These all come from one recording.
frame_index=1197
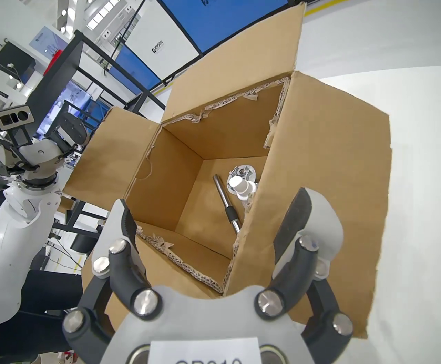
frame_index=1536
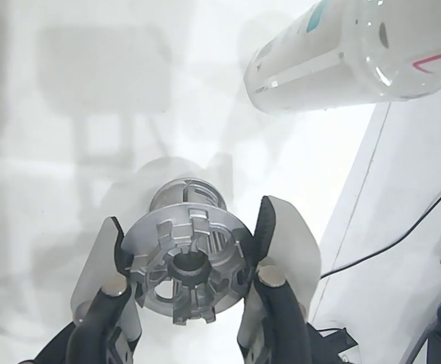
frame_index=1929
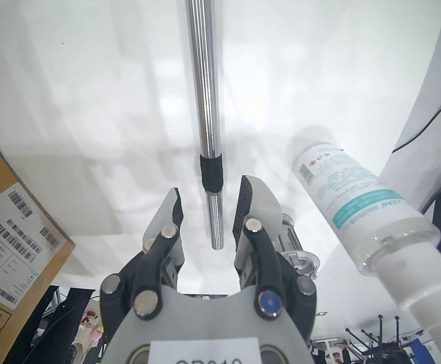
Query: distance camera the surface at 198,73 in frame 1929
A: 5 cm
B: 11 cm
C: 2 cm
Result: B
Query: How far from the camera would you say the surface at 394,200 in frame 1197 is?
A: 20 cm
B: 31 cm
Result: A
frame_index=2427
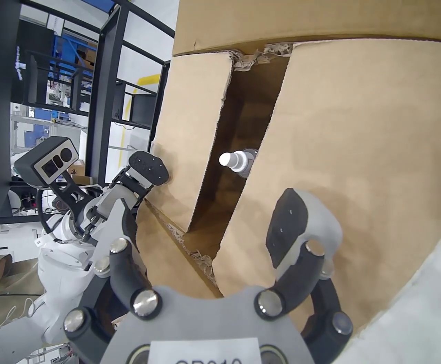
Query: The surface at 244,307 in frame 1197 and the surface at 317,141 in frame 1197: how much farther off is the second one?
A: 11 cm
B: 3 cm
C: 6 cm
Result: A
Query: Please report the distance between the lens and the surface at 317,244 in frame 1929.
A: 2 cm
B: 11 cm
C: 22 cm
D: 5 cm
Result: C
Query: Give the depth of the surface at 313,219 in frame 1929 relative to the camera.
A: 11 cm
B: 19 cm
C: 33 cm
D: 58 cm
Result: B
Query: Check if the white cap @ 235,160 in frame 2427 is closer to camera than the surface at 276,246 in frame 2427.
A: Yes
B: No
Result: B
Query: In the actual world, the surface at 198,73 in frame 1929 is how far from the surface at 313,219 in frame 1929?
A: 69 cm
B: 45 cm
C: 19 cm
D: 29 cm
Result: C
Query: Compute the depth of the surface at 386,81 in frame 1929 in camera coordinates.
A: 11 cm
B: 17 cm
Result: A
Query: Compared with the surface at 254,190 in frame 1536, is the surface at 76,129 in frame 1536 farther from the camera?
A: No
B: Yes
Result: A
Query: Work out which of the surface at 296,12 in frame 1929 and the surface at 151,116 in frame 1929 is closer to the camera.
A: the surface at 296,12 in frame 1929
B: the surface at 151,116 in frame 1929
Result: A
